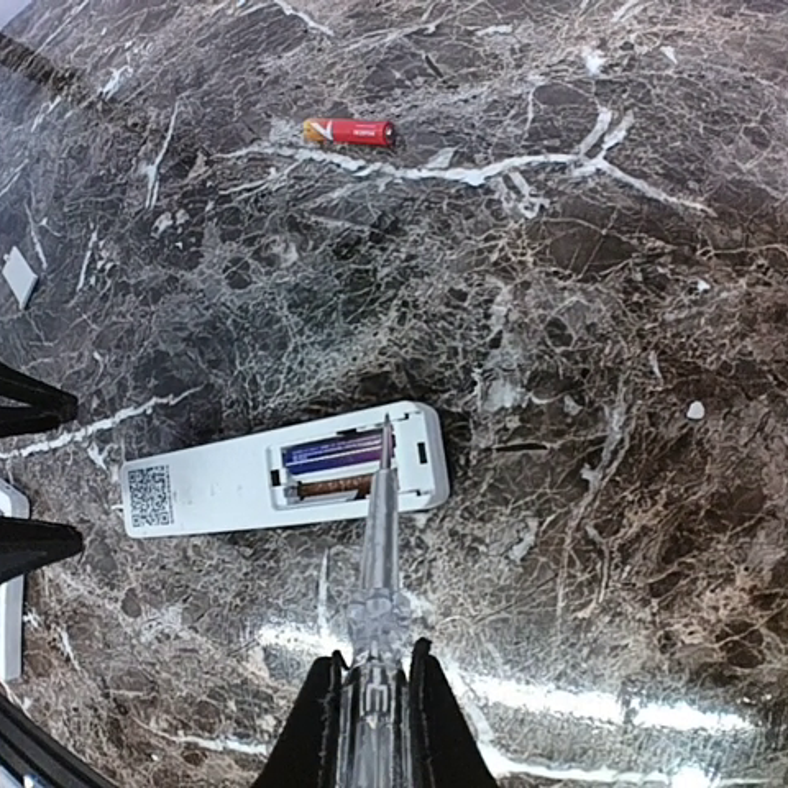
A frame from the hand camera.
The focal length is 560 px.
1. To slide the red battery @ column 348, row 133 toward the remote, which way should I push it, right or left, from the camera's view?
Left.
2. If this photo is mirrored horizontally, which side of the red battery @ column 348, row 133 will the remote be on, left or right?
Right.
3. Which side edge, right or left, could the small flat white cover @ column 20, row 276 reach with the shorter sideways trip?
Left.
